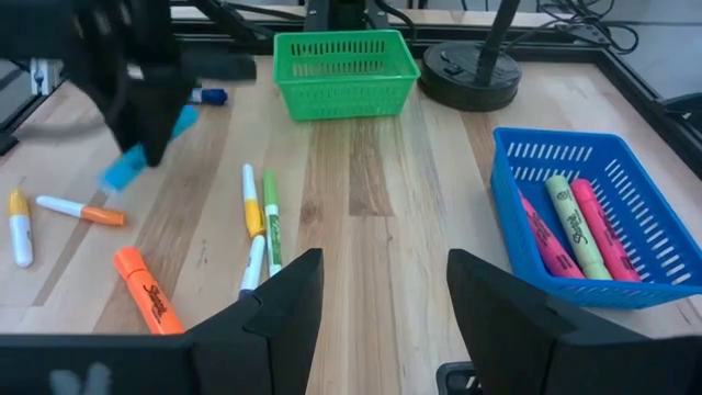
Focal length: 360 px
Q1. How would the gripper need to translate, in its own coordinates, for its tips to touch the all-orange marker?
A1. Should be 0.154m to the left, 0.091m down and 0.113m forward.

